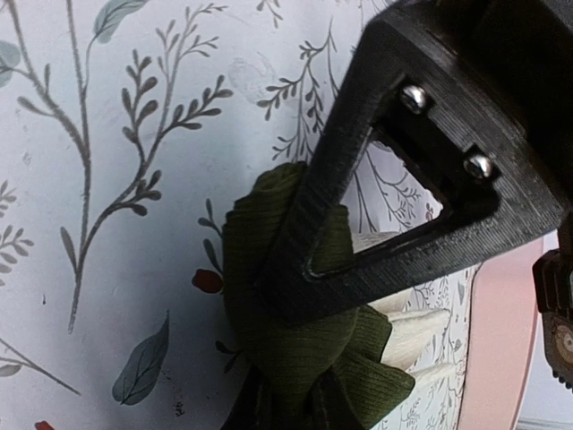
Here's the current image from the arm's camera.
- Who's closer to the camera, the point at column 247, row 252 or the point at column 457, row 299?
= point at column 247, row 252
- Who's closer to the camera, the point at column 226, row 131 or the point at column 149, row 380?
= point at column 149, row 380
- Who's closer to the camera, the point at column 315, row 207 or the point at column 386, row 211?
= point at column 315, row 207
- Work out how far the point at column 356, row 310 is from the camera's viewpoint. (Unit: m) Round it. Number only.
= 0.08
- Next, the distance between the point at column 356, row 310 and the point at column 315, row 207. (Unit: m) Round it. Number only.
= 0.03
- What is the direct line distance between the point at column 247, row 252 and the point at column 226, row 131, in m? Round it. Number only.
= 0.04
